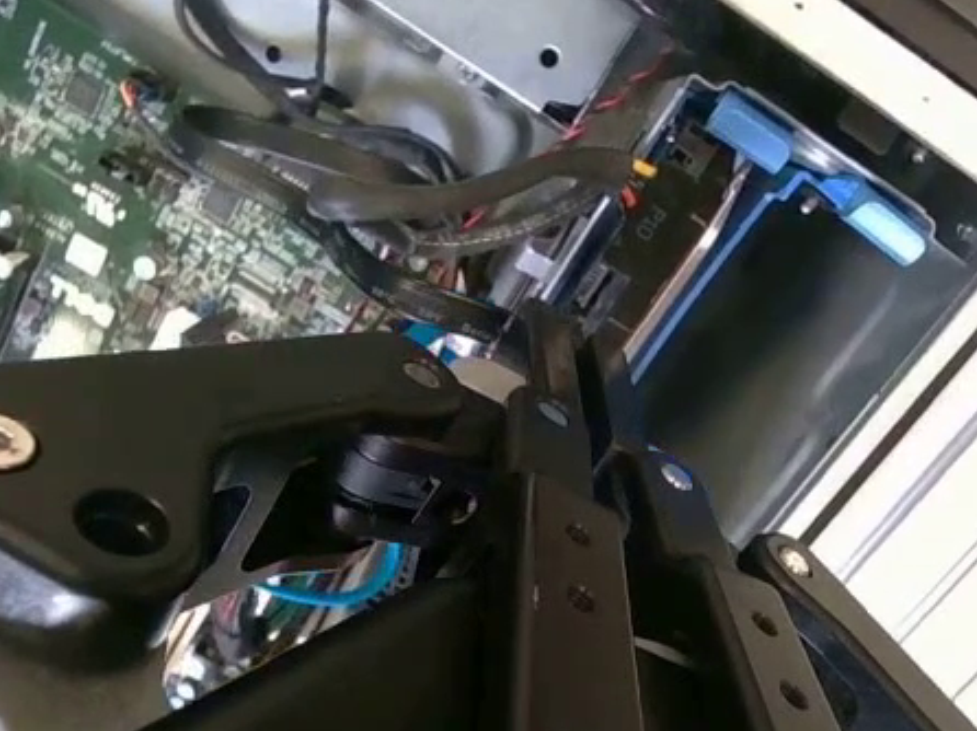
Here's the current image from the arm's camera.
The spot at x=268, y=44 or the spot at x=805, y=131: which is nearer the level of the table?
The spot at x=268, y=44 is lower.
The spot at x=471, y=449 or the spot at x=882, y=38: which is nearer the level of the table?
The spot at x=882, y=38 is lower.
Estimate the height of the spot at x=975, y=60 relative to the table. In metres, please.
Its height is 0.160 metres.
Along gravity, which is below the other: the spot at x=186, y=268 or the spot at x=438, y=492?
The spot at x=186, y=268 is lower.
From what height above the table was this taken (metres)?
It's 0.326 metres up.
